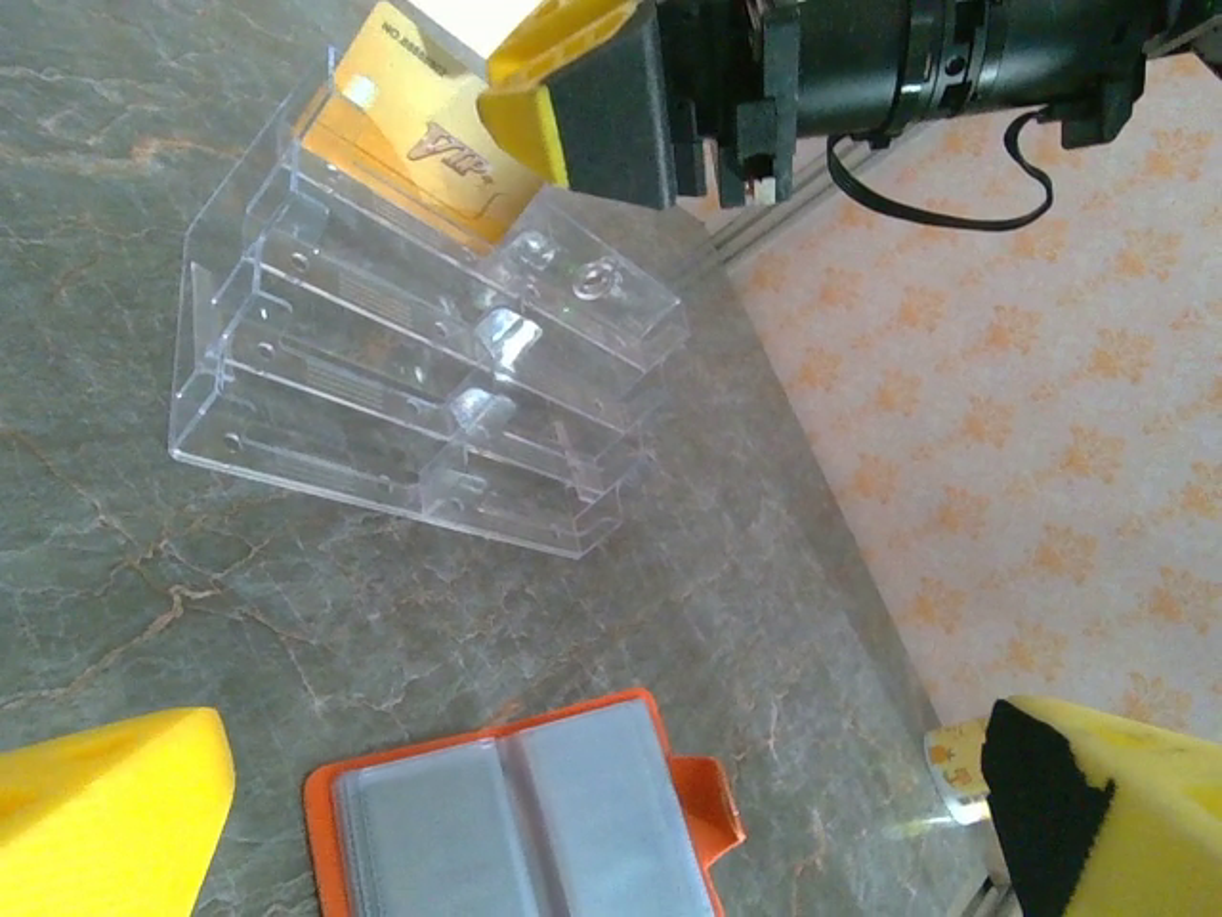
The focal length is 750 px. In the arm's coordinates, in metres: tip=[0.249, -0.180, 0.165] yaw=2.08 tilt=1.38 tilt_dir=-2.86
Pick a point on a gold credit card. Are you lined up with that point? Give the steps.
Gold credit card: at (396, 125)
Going straight down, the gripper lands: below the image
Offset right in the image ≈ -0.048 m
Offset up in the image ≈ 0.222 m
Image right, in the arm's axes = (cos(yaw), sin(yaw)) = (cos(2.08), sin(2.08)) = (-0.487, 0.873)
Image up, in the arm's axes = (-sin(yaw), cos(yaw)) = (-0.873, -0.487)
Move = offset right × image right + offset up × image up = -0.048 × (-0.487, 0.873) + 0.222 × (-0.873, -0.487) = (-0.170, -0.150) m
Target = tip + move = (0.249, -0.180) + (-0.170, -0.150) = (0.079, -0.330) m
Length of the move = √((-0.170)² + (-0.150)²) = 0.227 m
Lined up (within 0.02 m)? 0.227 ≥ 0.02, so no
